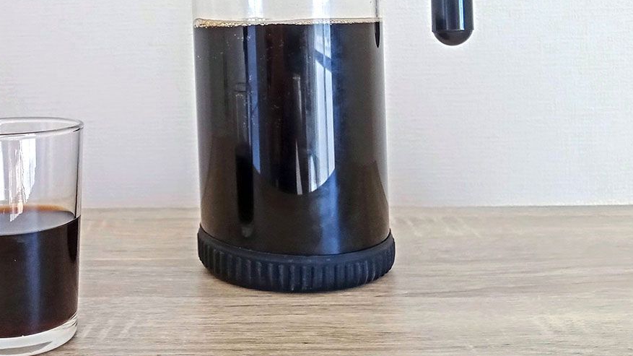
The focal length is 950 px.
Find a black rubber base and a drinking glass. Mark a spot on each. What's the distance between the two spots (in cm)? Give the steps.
Black rubber base: pixel (294, 266), depth: about 51.5 cm
Drinking glass: pixel (11, 232), depth: about 44.7 cm
Offset across the image: about 14.3 cm
Depth offset = 51.5 - 44.7 = 6.8 cm
Straight-line distance = sqrt(offset across the image^2 + depth offset^2) = sqrt(14.3^2 + 6.8^2) = 15.8 cm
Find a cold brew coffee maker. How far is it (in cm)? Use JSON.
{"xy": [301, 25], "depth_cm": 51.6}
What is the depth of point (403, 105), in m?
0.741
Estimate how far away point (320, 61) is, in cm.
51.9
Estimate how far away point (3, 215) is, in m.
0.454
